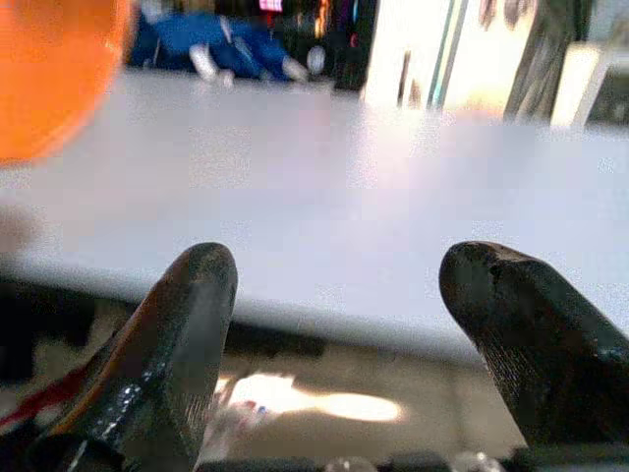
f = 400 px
The spot at pixel (550, 294) closer than 4 centimeters to the lens?
Answer: no
How far away does the spot at pixel (44, 44) sit from the point where this was shot?
Answer: 21.3 centimeters
what is the distance from camera to the spot at pixel (155, 42) minus the distance to the spot at pixel (177, 339)
Answer: 84.7 centimeters
How far apart are the spot at pixel (165, 338) and the spot at pixel (152, 67) in real space, point to point?
Answer: 103.4 centimeters
What's the distance to the spot at pixel (165, 338) from the camera position?
Answer: 6.3 centimeters
Let me know the depth of the spot at pixel (152, 67).
Answer: 94.3 centimeters
What's the distance to the spot at pixel (308, 81) from the camera position?
Answer: 98.4 centimeters
